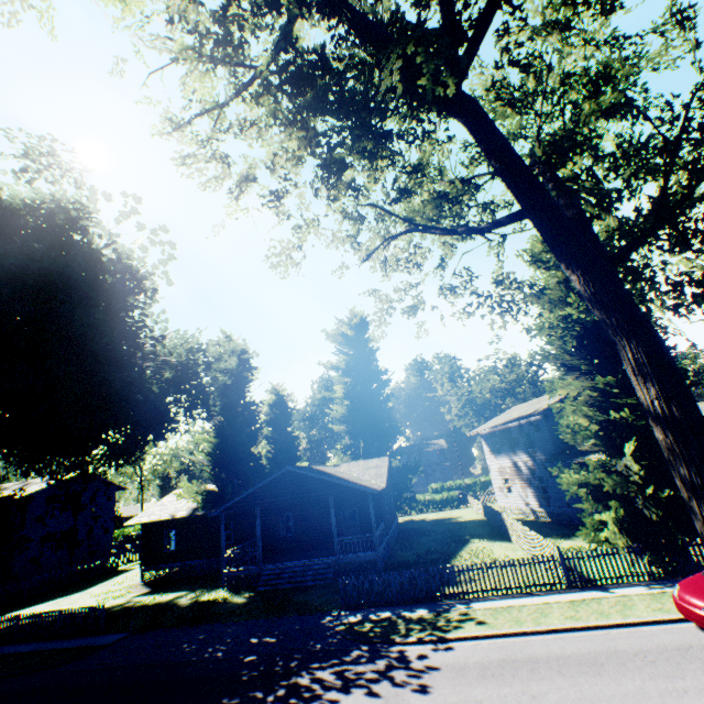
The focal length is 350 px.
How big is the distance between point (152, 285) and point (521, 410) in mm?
34167

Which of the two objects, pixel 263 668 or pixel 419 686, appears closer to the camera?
pixel 419 686

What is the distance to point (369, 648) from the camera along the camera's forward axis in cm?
1175

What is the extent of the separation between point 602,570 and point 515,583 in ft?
11.2

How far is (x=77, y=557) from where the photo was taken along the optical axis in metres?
36.6

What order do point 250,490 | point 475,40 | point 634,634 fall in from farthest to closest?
point 250,490
point 634,634
point 475,40

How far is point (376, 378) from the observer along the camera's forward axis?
40.2 metres

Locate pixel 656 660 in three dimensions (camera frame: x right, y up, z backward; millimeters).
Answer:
(7729, -7841, -8945)

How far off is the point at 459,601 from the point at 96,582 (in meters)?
33.0

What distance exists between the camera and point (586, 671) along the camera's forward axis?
892 cm

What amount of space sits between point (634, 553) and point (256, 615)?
54.3ft

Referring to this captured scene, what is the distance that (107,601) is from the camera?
23.4m

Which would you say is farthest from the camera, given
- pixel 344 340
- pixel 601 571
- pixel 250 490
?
pixel 344 340

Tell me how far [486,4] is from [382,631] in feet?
54.0

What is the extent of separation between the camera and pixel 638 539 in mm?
14250

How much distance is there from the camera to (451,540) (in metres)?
26.1

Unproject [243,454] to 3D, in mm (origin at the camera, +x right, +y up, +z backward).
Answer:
(-9812, -9313, -31875)

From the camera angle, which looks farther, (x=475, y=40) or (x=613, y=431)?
(x=613, y=431)

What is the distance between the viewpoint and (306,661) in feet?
37.8

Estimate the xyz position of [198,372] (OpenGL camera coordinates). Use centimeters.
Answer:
(-1344, -178, -3083)

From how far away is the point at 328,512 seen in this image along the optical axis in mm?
26891

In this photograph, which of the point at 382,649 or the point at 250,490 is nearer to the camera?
the point at 382,649

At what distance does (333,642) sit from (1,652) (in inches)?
654
